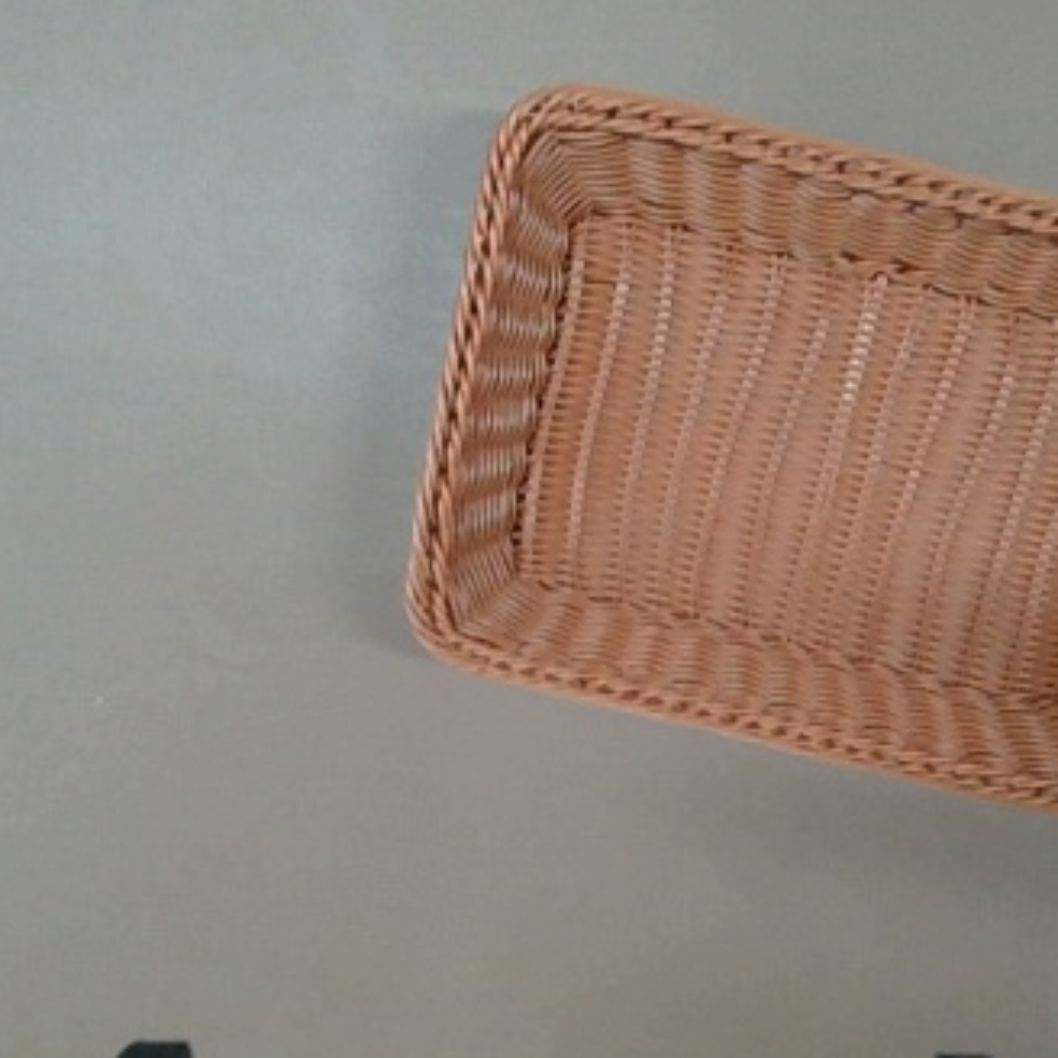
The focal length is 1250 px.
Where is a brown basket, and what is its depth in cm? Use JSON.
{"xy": [849, 456], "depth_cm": 58.0}
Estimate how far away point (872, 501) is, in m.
0.584
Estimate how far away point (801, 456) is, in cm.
58.1
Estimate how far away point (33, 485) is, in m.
0.596
